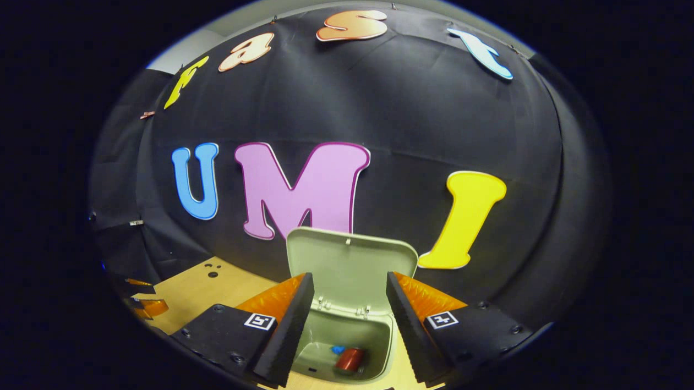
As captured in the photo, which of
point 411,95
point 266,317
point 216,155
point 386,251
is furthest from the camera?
point 216,155

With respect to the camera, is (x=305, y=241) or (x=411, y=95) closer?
(x=305, y=241)

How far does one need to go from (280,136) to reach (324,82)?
17.0 centimetres

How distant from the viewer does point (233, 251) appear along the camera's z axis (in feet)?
1.830

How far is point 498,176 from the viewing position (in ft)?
0.935

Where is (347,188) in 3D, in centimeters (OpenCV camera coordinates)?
(0.0, -1.5, 36.4)

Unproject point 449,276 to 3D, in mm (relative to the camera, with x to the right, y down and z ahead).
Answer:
(303, 269, 403)

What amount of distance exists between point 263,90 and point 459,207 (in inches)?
22.05

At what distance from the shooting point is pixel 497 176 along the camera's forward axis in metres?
0.286

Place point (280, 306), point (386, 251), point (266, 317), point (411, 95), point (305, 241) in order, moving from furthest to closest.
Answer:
point (411, 95), point (305, 241), point (386, 251), point (280, 306), point (266, 317)

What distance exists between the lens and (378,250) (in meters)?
0.211

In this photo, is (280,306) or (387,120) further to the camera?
(387,120)

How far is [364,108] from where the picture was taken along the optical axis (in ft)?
1.033

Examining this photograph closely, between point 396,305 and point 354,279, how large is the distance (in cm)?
15.3

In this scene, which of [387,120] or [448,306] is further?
[387,120]

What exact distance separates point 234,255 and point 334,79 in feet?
2.481

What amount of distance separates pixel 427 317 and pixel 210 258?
1.022 m

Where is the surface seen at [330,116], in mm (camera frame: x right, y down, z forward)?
(-34, -184, 330)

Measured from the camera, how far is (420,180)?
330 mm

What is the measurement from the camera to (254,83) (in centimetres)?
33.1

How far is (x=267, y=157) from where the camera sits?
14.71 inches

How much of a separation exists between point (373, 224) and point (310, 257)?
0.597ft

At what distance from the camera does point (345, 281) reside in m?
0.240
